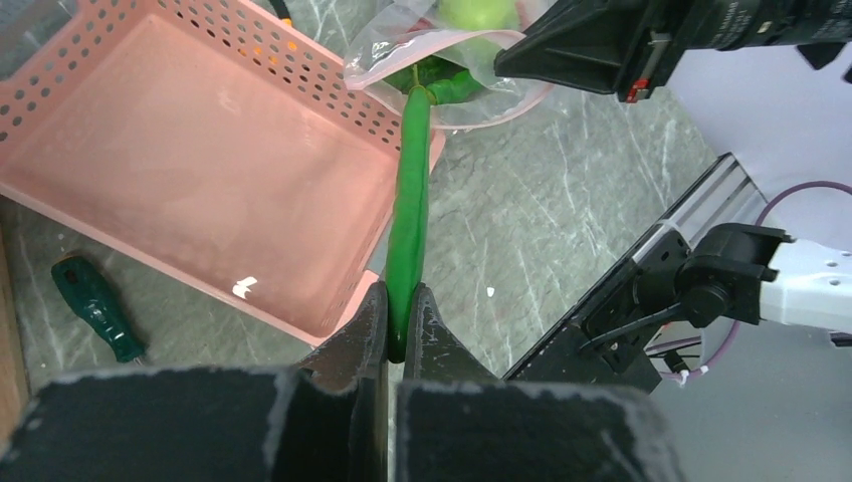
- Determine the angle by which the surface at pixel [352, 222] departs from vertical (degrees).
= 89
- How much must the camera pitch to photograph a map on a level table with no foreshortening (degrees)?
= 24
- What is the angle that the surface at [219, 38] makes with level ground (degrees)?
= 85
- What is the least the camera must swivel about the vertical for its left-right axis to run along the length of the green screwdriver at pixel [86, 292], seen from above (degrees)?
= 53
